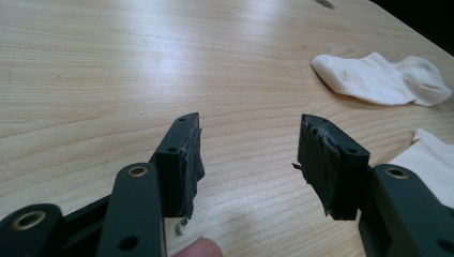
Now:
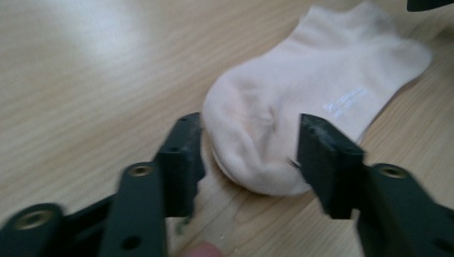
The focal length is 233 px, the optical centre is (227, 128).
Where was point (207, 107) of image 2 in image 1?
hidden
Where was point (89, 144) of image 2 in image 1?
[257, 176]
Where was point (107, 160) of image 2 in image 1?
[272, 196]
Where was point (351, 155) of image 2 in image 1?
on the gripper
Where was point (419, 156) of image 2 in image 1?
out of view
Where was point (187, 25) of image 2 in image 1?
[321, 100]
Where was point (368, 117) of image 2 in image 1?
out of view
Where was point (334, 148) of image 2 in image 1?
on the gripper
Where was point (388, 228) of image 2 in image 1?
on the gripper
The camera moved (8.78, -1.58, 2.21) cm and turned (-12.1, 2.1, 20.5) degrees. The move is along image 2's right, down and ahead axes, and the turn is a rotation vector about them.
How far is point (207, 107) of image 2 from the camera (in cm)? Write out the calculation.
Same point in image 1: hidden, so can't triangulate
Depth ≈ 11.5 cm
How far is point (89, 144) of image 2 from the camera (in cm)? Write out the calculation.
Same point in image 1: (257, 176)
Lens distortion: small
With the camera's turn undone = (257, 176) rotated by (12.1, -2.1, -20.5) degrees = (254, 115)
Shift in x = 254 - 89 = 165 px
Pixels from centre = 254 - 227 = 27 px
Depth = (focal length · move right - pixels from centre · move ahead) / shift = (233 · 8.78 - 27 · 2.21) / 165 = (2045.74 - 59.67) / 165 = 1986.07 / 165 = 12.0 cm
